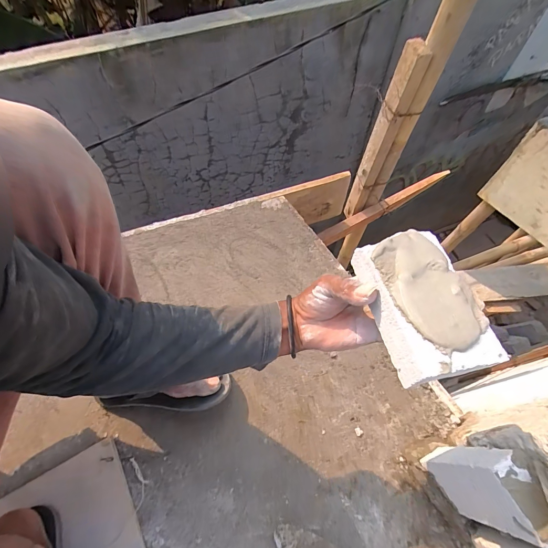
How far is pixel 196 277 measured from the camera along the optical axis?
0.693 m

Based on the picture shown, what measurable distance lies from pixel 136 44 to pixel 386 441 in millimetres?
1858

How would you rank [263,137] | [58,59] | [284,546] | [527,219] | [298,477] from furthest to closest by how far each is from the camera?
1. [263,137]
2. [58,59]
3. [527,219]
4. [298,477]
5. [284,546]

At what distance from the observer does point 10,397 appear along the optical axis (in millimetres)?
370

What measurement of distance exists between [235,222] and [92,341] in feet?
1.712

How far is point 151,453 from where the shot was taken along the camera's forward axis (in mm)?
527

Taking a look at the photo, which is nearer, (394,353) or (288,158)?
(394,353)

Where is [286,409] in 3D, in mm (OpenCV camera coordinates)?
(23, 243, 553)

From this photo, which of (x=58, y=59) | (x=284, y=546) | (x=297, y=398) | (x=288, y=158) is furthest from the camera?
(x=288, y=158)

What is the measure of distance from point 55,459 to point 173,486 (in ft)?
0.691

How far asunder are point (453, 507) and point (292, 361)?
1.036 ft

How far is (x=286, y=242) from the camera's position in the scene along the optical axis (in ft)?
2.370

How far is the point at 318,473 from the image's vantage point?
50.4 centimetres

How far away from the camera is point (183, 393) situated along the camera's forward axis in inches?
20.40

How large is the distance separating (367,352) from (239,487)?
0.320 m

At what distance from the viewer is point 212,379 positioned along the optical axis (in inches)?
20.67

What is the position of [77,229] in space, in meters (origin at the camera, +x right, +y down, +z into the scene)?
(-0.162, -0.037, 0.255)

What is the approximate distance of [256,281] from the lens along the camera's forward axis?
26.67 inches

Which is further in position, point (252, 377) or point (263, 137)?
point (263, 137)

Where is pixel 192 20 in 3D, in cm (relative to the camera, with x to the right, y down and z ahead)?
(-37.2, -115.5, 140.4)

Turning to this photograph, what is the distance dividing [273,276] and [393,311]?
441 millimetres

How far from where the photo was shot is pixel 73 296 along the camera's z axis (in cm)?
24.6

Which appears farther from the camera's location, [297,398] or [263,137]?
[263,137]
